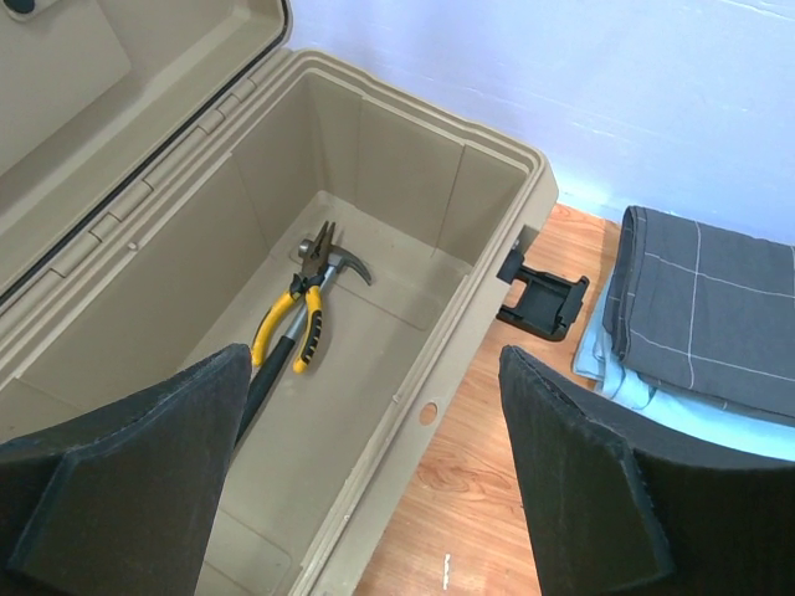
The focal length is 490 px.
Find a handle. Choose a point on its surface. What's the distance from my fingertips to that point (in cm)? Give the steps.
Where the fingertips would meet: pixel (372, 358), depth ≈ 14.9 cm
Handle: pixel (313, 294), depth ≈ 45.7 cm
Ahead = object depth - fingertip depth = 45.7 - 14.9 = 30.8 cm
Right of the fingertips ≈ -6.9 cm
Down from the fingertips ≈ -2.0 cm
Total distance = sqrt(ahead^2 + right^2 + down^2) = sqrt(30.8^2 + (-6.9)^2 + (-2.0)^2) = 31.6 cm
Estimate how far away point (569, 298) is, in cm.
34.4
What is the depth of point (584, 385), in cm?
47.3
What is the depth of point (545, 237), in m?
0.55
